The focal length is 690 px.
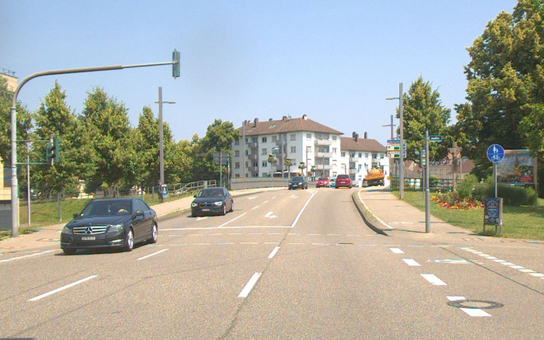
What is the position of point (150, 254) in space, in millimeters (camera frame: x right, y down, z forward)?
(-3174, 2113, 18411)

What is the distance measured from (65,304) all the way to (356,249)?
10071 mm

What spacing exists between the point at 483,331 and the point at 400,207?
3212 centimetres

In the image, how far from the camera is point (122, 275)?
1353 cm

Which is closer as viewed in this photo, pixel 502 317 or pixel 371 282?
pixel 502 317

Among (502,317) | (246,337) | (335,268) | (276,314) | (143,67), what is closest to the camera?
(246,337)

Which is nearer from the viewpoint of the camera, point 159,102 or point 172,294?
point 172,294

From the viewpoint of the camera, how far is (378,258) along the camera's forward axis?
16.2 metres

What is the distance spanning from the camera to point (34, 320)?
890 cm

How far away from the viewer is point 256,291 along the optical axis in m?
11.0

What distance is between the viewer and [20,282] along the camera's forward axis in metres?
13.2

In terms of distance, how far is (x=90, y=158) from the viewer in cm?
4097

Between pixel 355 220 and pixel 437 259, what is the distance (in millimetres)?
16461

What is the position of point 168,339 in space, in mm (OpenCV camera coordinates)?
(-1108, 1730, 7476)

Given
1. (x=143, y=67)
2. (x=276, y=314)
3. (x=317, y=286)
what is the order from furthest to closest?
(x=143, y=67), (x=317, y=286), (x=276, y=314)

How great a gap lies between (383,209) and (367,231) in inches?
503

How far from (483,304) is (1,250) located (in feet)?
59.8

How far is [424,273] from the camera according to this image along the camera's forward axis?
1333 centimetres

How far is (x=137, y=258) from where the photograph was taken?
17395 mm

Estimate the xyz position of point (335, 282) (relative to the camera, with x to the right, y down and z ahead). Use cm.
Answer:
(110, 187, 1191)

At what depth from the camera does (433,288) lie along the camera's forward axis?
1124cm

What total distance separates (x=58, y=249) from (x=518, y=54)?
4481cm

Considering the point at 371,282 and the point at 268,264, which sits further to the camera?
the point at 268,264
